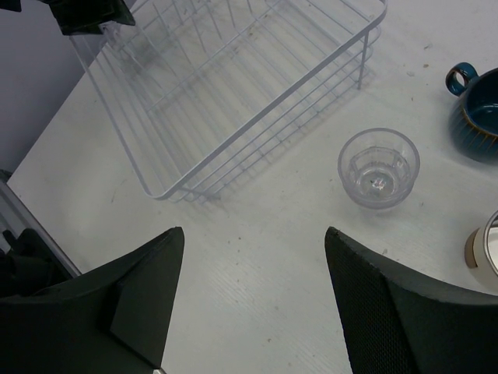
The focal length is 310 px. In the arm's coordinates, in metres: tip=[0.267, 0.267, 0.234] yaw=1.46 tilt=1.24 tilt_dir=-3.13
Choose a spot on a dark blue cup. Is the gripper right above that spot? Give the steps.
Dark blue cup: at (481, 117)
Where the gripper would land: (324, 270)
Gap right in the picture ≈ 0.182 m
Gap up in the picture ≈ 0.153 m
Picture right, in the arm's axes = (cos(yaw), sin(yaw)) = (cos(1.46), sin(1.46)) = (0.111, 0.994)
Picture up, in the arm's axes = (-sin(yaw), cos(yaw)) = (-0.994, 0.111)
Move = gap right × picture right + gap up × picture up = 0.182 × (0.111, 0.994) + 0.153 × (-0.994, 0.111) = (-0.132, 0.198) m
New position = tip + move = (0.267, 0.267) + (-0.132, 0.198) = (0.135, 0.465) m
Length of the move = √((-0.132)² + 0.198²) = 0.238 m
Lined up (within 0.02 m)? 0.238 ≥ 0.02, so no
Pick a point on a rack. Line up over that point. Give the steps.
Rack: at (208, 86)
Where the gripper would land: (324, 270)
Gap right in the picture ≈ -0.157 m
Gap up in the picture ≈ 0.286 m
Picture right, in the arm's axes = (cos(yaw), sin(yaw)) = (cos(1.46), sin(1.46)) = (0.111, 0.994)
Picture up, in the arm's axes = (-sin(yaw), cos(yaw)) = (-0.994, 0.111)
Move = gap right × picture right + gap up × picture up = -0.157 × (0.111, 0.994) + 0.286 × (-0.994, 0.111) = (-0.302, -0.124) m
New position = tip + move = (0.267, 0.267) + (-0.302, -0.124) = (-0.035, 0.143) m
Length of the move = √((-0.302)² + (-0.124)²) = 0.326 m
Lined up before moving (within 0.02 m)? 0.326 ≥ 0.02, so no
